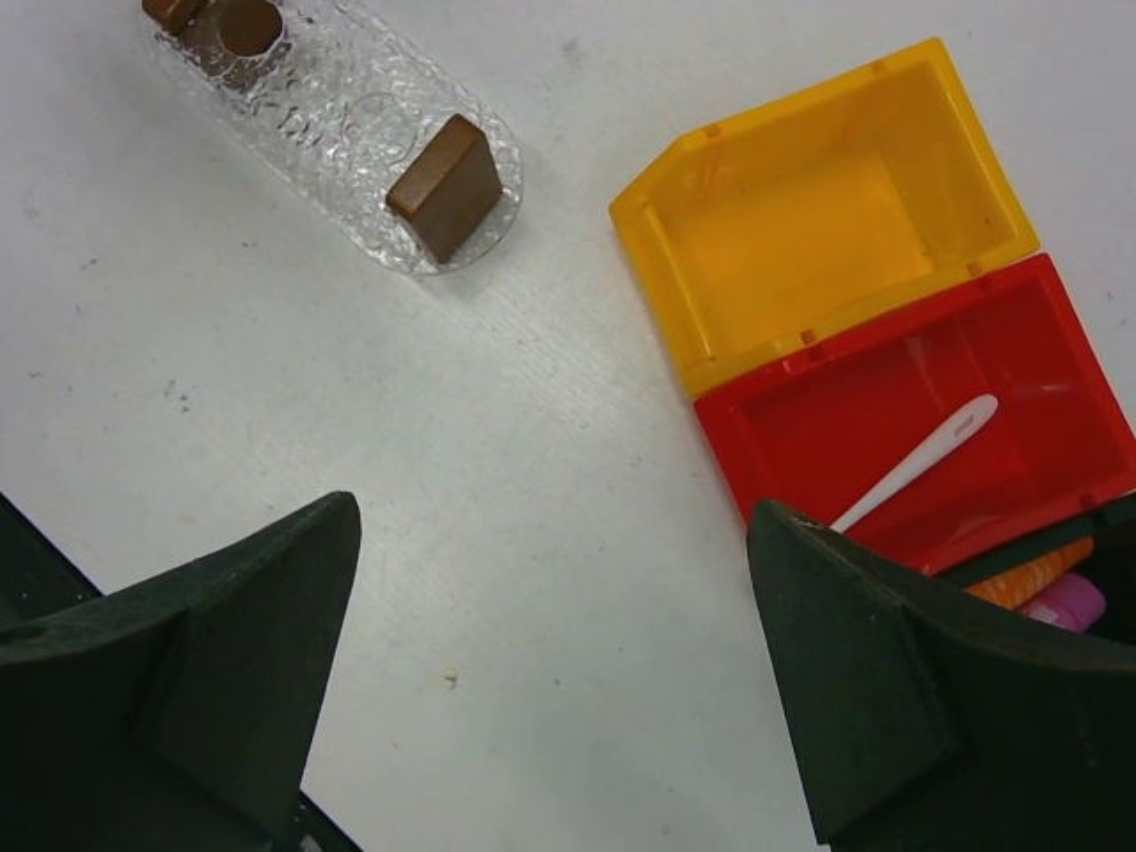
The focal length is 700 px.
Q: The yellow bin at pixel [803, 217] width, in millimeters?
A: Looks like 116 millimetres.
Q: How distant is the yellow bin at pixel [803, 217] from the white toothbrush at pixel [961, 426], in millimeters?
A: Around 151 millimetres.
